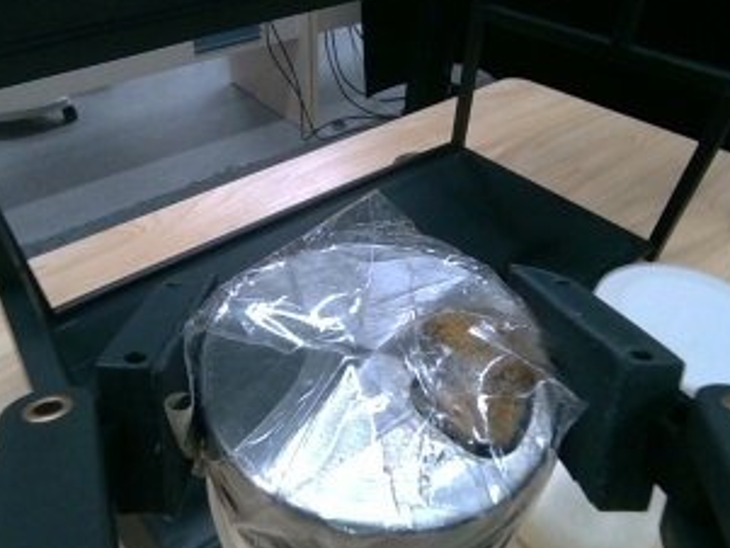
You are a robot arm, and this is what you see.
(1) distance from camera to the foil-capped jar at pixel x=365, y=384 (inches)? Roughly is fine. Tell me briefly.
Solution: 3 inches, roughly.
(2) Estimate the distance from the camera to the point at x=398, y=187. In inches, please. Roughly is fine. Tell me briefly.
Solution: About 18 inches from the camera.
